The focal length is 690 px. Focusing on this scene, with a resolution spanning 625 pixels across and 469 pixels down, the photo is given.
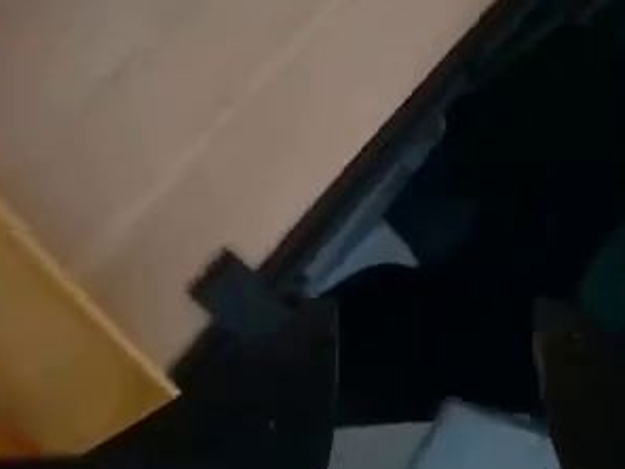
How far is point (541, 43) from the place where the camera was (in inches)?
13.77

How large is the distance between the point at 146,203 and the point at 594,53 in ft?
0.860

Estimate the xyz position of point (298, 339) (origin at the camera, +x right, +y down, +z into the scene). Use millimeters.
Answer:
(-2, 13, 88)

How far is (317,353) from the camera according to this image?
0.288 ft

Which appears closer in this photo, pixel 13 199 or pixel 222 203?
pixel 13 199

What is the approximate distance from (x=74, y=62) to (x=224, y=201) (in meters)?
0.082

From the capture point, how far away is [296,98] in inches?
11.50

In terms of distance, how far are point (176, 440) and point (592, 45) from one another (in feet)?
1.221

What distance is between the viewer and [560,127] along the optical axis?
0.383 m

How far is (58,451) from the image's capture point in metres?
0.297

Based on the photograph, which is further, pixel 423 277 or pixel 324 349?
pixel 423 277

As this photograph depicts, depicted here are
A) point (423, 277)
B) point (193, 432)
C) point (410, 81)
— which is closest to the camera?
point (193, 432)

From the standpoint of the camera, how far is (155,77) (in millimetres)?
258

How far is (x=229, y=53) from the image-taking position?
0.882 feet

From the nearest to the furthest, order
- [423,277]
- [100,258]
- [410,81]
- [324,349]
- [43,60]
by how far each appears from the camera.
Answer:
[324,349], [43,60], [100,258], [410,81], [423,277]

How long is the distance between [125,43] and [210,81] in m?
0.035

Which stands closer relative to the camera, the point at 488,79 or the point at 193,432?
the point at 193,432

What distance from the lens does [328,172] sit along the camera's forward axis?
314mm

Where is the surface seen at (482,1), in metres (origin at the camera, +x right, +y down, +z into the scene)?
(0.083, -0.114, 0.322)

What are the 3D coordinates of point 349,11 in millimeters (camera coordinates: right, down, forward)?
(16, -95, 288)

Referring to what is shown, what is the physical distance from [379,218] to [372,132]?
4.6 cm

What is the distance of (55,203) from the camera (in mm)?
257

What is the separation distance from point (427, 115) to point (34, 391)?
0.690ft
